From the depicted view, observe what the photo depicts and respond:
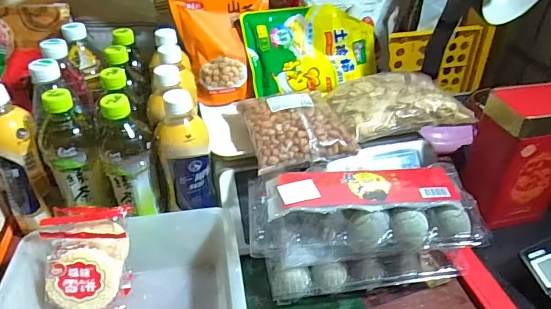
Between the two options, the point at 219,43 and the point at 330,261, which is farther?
the point at 219,43

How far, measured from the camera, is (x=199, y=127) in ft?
1.70

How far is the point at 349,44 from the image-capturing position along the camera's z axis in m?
0.70

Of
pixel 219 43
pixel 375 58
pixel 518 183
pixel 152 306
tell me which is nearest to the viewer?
pixel 152 306

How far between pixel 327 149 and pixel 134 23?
1.402 feet

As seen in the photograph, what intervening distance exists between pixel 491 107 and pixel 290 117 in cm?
26.1

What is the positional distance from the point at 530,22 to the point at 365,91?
1.956 ft

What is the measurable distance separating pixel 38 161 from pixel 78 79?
5.00 inches

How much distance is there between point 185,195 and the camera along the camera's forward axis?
540 millimetres

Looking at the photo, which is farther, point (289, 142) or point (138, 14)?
point (138, 14)

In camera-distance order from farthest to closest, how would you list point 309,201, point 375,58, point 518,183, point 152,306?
point 375,58 > point 518,183 > point 152,306 > point 309,201

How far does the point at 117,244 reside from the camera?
0.50 m

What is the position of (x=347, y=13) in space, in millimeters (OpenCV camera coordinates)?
(116, -226, 684)

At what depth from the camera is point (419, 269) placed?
0.50 metres

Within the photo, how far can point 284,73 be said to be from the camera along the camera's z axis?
2.216ft

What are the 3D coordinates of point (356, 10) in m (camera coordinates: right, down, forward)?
(0.131, -0.233, 0.688)

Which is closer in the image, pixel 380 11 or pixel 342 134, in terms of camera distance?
pixel 342 134

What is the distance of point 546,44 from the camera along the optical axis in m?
0.94

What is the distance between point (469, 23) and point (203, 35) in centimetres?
61.6

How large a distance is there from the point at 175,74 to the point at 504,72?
86.6cm

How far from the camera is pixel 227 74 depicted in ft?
2.20

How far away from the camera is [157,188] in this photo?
56.5cm

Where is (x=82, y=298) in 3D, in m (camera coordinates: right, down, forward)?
(-0.215, 0.161, 0.475)
